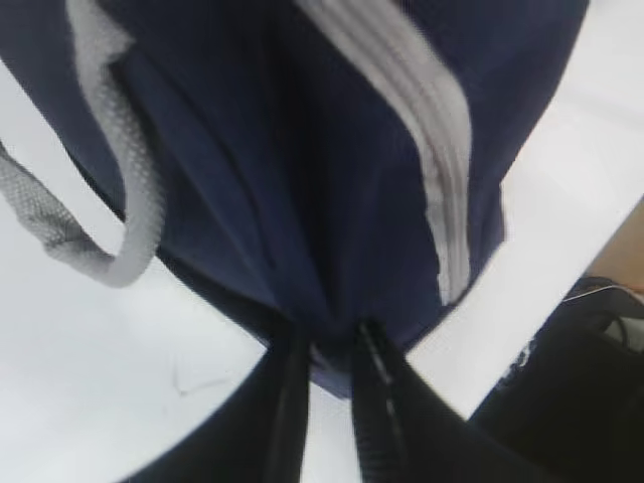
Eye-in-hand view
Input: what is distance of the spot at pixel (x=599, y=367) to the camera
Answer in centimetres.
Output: 73.5
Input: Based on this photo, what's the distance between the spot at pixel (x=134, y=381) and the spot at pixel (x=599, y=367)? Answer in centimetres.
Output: 68.1
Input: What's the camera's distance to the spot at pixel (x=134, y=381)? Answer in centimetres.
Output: 32.0
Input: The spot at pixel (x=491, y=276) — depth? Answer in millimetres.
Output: 313
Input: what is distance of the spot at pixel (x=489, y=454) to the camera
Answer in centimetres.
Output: 6.7
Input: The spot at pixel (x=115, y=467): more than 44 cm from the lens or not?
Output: nope
